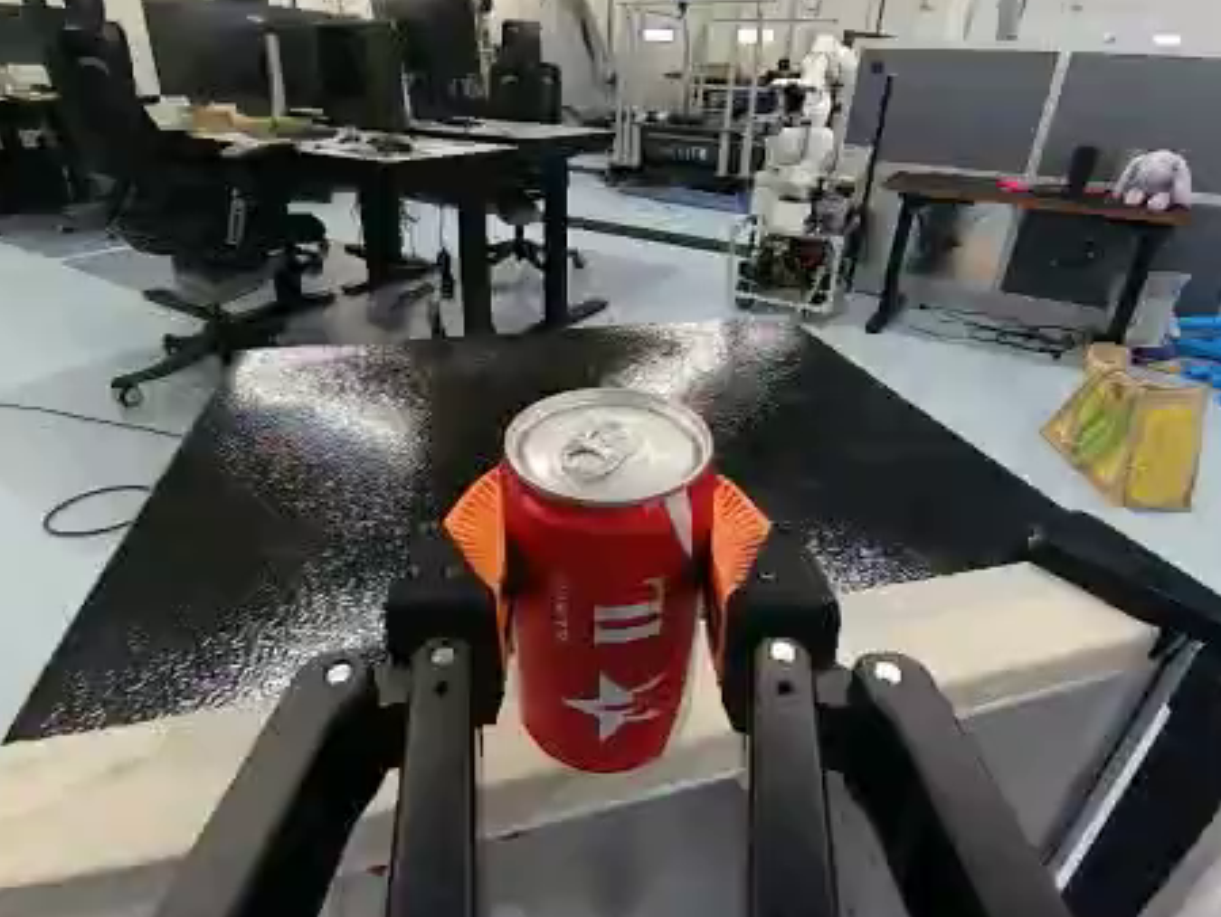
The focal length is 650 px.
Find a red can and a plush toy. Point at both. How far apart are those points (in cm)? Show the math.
Red can: pixel (611, 481), depth ≈ 15.8 cm
Plush toy: pixel (1154, 183), depth ≈ 244.5 cm
Difference across the image ≈ 223.3 cm
Depth difference = 244.5 − 15.8 = 228.7 cm
Distance = √(difference across the image² + depth difference²) = √(223.3² + 228.7²) = 319.6 cm
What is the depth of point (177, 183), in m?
1.676
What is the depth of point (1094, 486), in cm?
185.0
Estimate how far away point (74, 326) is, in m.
2.585
